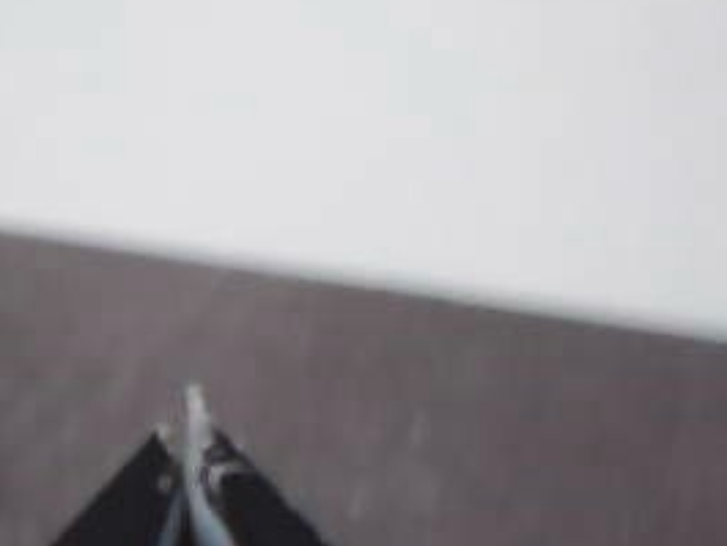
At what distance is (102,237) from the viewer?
34.87 inches

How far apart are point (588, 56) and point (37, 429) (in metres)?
0.400

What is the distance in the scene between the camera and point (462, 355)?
0.762 meters

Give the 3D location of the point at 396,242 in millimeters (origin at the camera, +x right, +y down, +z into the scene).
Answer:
(22, -21, 857)

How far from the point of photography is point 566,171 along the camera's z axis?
81.3 cm

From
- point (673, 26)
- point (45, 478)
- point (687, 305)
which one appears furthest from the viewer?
point (687, 305)

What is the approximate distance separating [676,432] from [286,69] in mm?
329

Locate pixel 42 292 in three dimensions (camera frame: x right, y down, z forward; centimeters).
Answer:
(-20.9, 1.3, 79.2)

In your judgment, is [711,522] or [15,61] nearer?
[711,522]

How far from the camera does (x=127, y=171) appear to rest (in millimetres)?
869

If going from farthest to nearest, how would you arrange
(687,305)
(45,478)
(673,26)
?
(687,305) > (673,26) > (45,478)

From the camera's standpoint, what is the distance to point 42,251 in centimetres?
85.7

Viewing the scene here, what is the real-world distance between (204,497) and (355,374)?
2.022ft

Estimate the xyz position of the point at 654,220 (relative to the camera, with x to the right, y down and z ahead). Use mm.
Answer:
(182, -34, 817)

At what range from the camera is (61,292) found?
0.795m

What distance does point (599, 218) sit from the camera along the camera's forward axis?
0.823 metres

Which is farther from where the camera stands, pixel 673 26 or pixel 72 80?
pixel 72 80

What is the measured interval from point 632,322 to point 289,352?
0.234 meters

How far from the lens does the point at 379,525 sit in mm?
590

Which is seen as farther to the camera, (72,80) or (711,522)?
(72,80)

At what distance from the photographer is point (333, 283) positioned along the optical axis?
2.791 ft

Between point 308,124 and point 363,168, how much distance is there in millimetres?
47

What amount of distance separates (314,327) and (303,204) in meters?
0.112
